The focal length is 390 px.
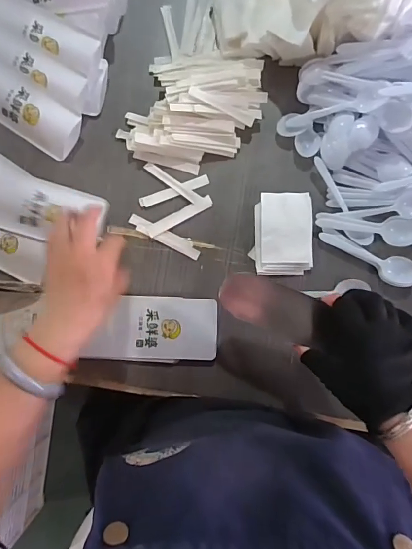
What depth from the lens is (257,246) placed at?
0.509 metres

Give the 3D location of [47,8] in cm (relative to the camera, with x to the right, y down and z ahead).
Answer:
(-20.2, -33.9, 49.1)

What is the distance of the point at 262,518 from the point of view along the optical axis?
9.92 inches

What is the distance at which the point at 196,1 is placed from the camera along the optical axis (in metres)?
0.537

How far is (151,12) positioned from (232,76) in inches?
6.20

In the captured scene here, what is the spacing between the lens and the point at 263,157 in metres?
0.526

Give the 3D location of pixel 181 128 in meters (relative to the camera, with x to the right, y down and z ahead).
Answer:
(-0.032, -0.190, 0.503)

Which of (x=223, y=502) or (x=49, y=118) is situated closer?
(x=223, y=502)

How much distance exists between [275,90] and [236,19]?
103 mm

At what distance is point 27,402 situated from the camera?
0.381 meters

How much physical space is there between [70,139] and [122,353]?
29.1 cm

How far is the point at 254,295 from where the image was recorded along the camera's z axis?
513mm

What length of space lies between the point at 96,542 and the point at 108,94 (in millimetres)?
507

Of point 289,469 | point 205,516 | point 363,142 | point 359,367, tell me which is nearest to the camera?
point 205,516

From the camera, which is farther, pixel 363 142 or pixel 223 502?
pixel 363 142

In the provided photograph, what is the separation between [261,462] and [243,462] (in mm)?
14

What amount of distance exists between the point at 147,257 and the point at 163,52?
28.5cm

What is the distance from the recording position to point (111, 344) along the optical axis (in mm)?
498

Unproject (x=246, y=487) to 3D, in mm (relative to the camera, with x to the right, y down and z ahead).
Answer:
(29, 149, 270)

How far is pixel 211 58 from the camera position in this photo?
52.6 cm

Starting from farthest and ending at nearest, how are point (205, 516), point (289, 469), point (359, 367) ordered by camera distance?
1. point (359, 367)
2. point (289, 469)
3. point (205, 516)

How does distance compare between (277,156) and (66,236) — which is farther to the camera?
(277,156)

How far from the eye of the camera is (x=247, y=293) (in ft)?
1.686
